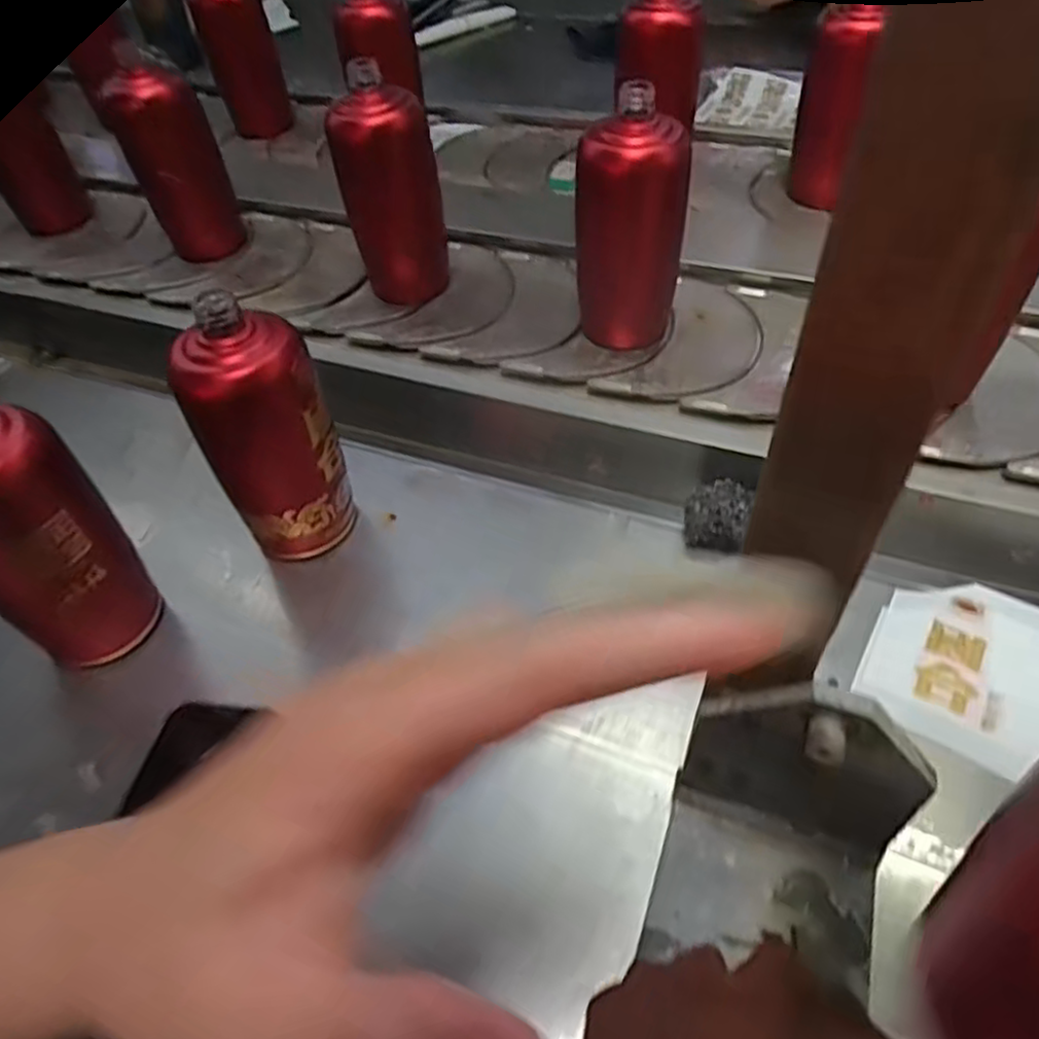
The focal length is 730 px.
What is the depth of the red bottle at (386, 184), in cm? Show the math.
Endpoints: (357, 58), (421, 305)
Real span ≈ 22.3 cm
Span in pixels = sqrt((421 - 357)^2 + (305 - 58)^2) = 255 px
Depth = focal length * real span / span in pixels = 730 * 22.3 / 255 = 63.8 cm
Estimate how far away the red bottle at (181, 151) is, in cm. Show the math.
Endpoints: (116, 48), (231, 255)
Real span ≈ 23.4 cm
Span in pixels = sqrt((231 - 116)^2 + (255 - 48)^2) = 237 px
Depth = focal length * real span / span in pixels = 730 * 23.4 / 237 = 72.1 cm
